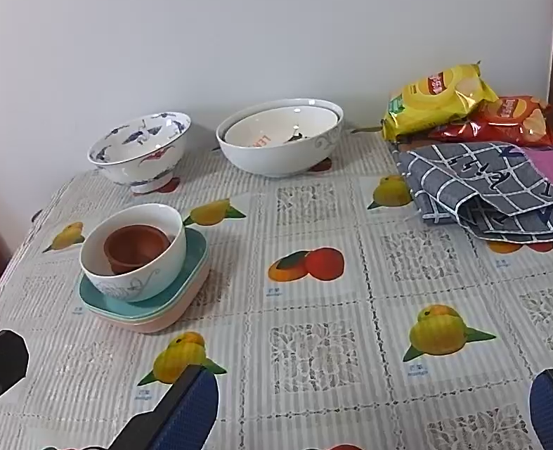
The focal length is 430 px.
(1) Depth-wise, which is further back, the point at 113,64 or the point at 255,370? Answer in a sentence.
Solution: The point at 113,64 is the farther one.
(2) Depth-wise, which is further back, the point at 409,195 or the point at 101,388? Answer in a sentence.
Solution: The point at 409,195 is the farther one.
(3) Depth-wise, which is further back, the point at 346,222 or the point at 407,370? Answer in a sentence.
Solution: The point at 346,222 is the farther one.
